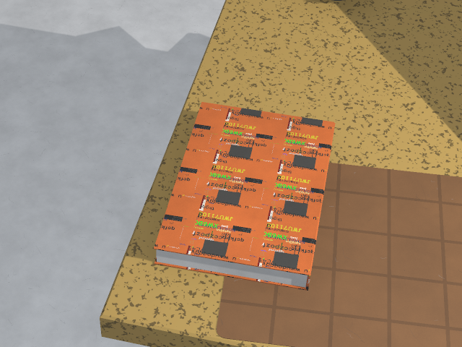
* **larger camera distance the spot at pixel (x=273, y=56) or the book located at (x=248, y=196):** The spot at pixel (x=273, y=56).
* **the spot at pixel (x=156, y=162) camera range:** 177 centimeters.
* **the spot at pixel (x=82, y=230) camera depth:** 164 centimeters.
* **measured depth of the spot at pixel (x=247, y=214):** 77 centimeters.
